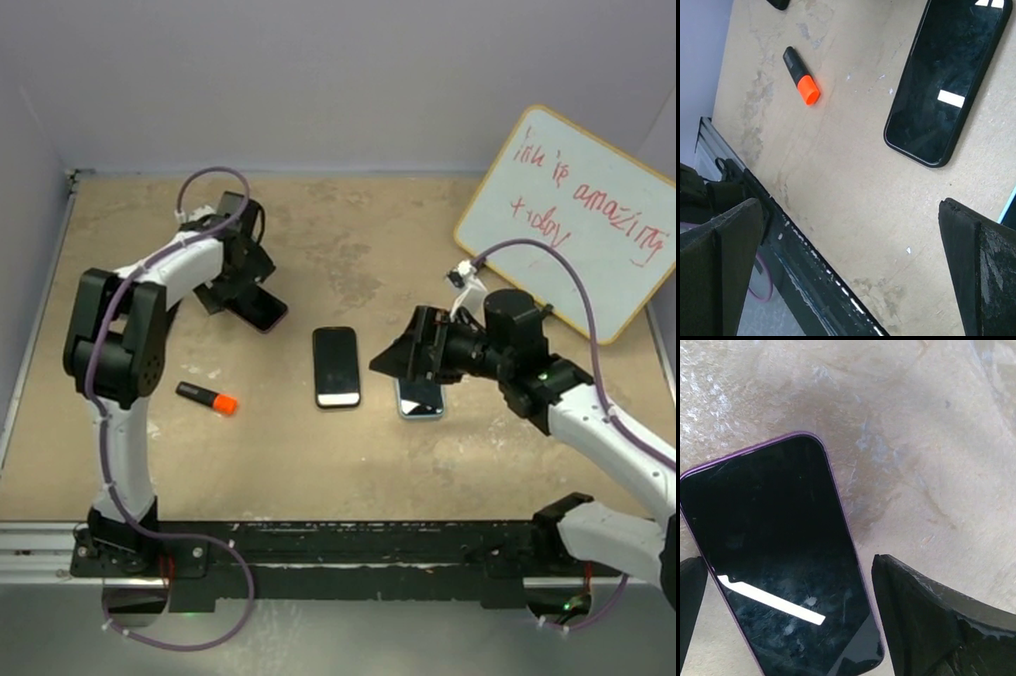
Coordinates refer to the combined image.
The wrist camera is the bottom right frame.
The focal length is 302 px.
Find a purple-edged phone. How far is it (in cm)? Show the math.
Location: (777, 551)
Opposite edges: (718, 587), (853, 545)
Apparent span = √((853 - 718)² + (587 - 545)²) = 141 px
True span ≈ 6.9 cm
Distance = focal length · true span / apparent span = 302 · 6.9 / 141 = 14.8 cm
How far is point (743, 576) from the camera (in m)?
0.14
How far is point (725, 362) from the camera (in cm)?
12.3
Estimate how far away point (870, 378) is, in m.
0.14
